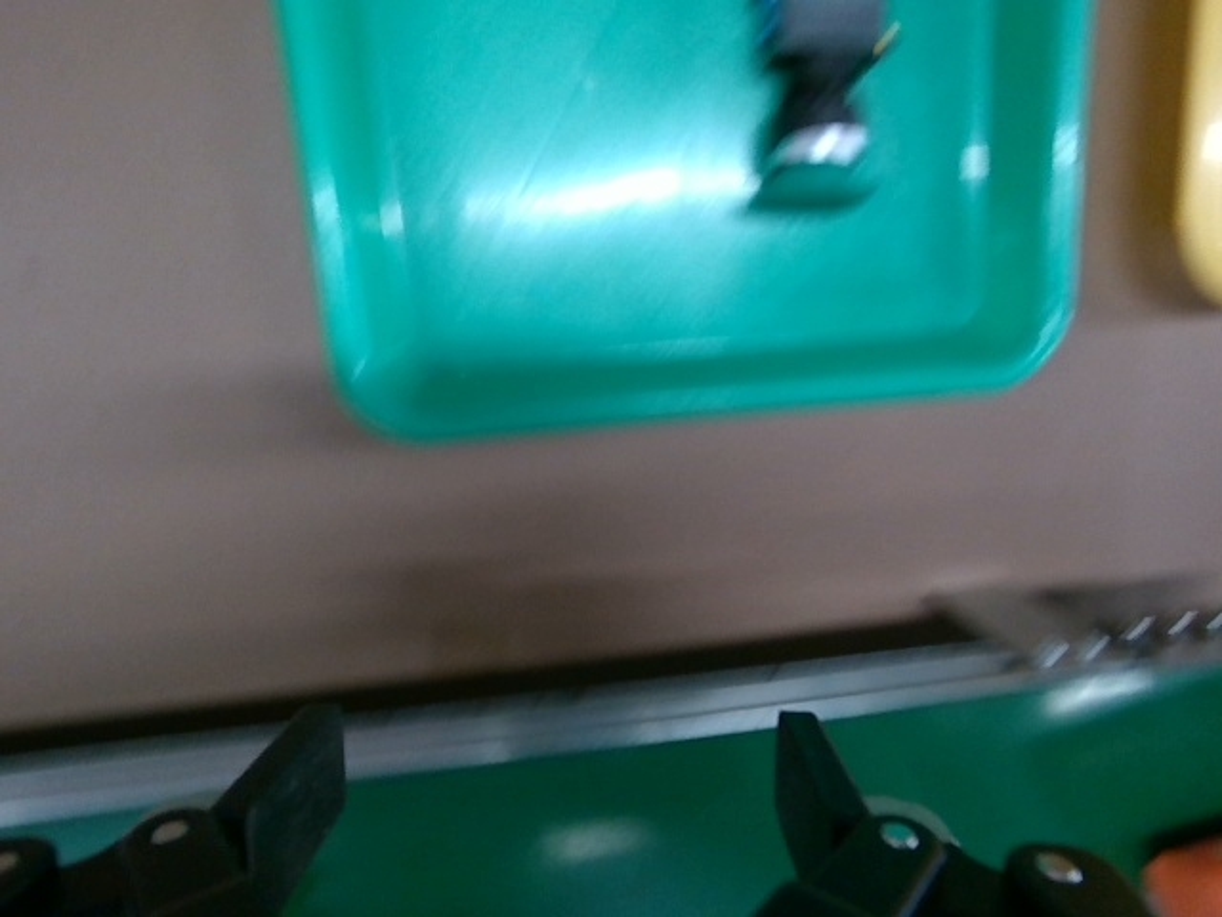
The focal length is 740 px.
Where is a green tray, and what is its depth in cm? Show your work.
Location: (571, 362)
Opposite edges: (310, 220), (1079, 220)
Apparent size = 1079 - 310 = 769 px
Actual size ≈ 25.5 cm
Depth = focal length × actual size / apparent size = 740 × 25.5 / 769 = 24.5 cm
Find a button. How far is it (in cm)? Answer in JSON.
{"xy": [821, 117], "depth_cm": 23.4}
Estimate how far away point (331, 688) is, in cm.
28.9
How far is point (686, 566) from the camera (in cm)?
29.0
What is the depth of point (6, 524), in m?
0.27
